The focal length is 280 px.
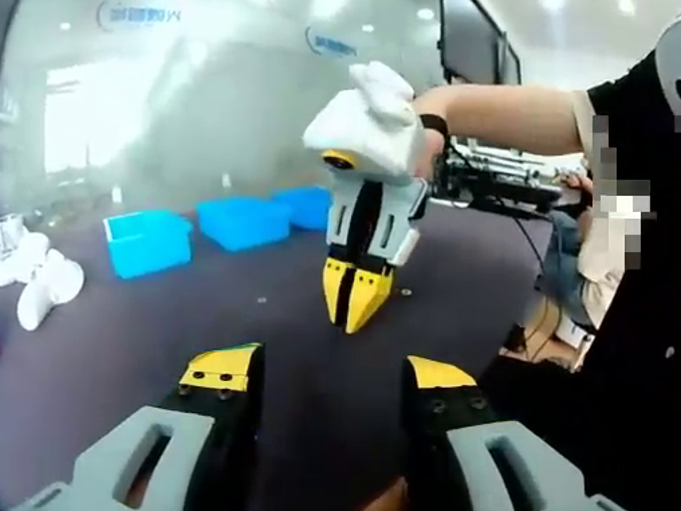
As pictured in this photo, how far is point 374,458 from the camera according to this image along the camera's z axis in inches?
4.84

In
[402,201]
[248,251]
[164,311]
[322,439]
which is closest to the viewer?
[322,439]

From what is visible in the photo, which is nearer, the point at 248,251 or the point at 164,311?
the point at 164,311

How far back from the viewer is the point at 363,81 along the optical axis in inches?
6.09

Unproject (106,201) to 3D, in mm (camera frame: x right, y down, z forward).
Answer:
(-552, -111, 494)

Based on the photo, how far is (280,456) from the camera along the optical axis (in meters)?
0.12

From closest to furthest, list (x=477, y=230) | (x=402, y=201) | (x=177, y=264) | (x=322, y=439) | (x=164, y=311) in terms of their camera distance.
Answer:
(x=322, y=439), (x=402, y=201), (x=164, y=311), (x=177, y=264), (x=477, y=230)

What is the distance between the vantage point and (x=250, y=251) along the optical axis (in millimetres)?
401

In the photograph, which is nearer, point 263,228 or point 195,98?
point 263,228

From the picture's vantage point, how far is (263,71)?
26.09 inches

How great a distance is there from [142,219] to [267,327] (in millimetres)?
343

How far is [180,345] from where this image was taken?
0.20 metres

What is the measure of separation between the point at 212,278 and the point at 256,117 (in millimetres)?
576

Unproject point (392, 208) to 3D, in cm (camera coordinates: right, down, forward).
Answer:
(4.0, -3.6, 21.3)

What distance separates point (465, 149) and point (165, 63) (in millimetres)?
964

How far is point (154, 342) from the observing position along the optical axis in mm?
192

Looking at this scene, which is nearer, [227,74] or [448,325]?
[448,325]

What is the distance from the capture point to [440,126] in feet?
0.69

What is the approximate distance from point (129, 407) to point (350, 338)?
17.6 cm

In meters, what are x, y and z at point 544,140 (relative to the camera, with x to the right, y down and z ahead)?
(0.208, -0.110, 0.214)

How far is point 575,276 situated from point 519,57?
336.9cm

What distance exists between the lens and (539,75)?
229.6 cm

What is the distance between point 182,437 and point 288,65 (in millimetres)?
909
